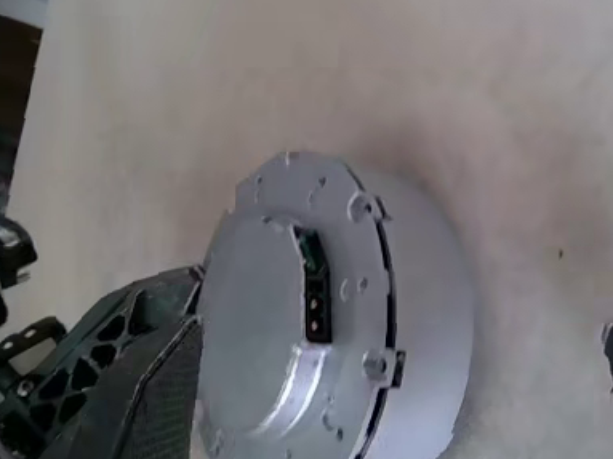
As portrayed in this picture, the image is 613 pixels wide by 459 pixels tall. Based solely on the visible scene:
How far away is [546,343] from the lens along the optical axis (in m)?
0.140

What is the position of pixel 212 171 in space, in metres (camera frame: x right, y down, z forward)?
(-0.044, -0.027, 0.299)

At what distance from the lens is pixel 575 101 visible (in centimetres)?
14.6

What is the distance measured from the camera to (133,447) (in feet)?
0.234

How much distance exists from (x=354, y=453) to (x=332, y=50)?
0.495 ft

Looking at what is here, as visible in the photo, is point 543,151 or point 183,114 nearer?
point 543,151

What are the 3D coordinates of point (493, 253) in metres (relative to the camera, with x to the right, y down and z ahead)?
(0.047, 0.006, 0.156)

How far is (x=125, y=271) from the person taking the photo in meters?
0.378

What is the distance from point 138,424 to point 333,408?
0.082 metres

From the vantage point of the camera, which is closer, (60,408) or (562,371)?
(562,371)

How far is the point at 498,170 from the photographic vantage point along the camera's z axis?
160 mm

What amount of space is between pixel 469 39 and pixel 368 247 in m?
0.074

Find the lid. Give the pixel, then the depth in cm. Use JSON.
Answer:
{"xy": [282, 341], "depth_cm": 15.7}

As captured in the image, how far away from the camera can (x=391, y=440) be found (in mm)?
145

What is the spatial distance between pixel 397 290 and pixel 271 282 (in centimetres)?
3.7

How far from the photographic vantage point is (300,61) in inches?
9.94

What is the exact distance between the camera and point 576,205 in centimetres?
14.0
